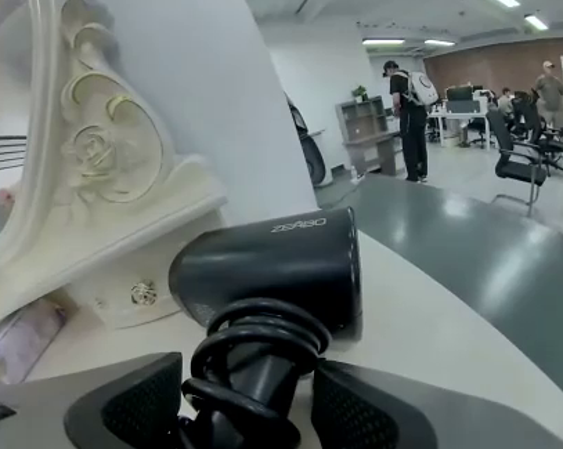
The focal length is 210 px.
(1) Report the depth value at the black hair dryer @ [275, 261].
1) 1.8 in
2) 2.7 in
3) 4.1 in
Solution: 3)
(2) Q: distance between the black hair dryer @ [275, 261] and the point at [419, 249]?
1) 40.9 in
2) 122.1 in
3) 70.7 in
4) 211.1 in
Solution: 3)
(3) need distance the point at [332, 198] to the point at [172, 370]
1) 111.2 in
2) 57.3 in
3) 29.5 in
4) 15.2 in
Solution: 1)
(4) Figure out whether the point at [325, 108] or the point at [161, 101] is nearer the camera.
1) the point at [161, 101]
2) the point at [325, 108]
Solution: 1)
